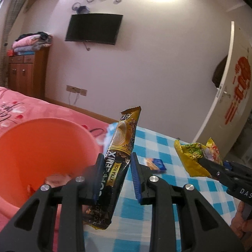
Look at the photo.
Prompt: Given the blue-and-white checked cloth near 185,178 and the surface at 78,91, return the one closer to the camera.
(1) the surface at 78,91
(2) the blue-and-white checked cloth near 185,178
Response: 2

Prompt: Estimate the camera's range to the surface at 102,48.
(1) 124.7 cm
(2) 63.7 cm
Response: 1

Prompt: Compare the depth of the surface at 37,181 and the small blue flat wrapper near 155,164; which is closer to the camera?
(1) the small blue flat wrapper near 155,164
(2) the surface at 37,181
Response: 2

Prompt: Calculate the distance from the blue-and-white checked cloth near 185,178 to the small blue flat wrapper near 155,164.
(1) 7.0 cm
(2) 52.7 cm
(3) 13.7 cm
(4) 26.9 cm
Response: 3

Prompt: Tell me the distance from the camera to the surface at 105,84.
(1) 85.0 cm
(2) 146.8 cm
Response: 2

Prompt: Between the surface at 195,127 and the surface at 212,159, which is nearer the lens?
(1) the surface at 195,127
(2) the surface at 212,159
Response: 2

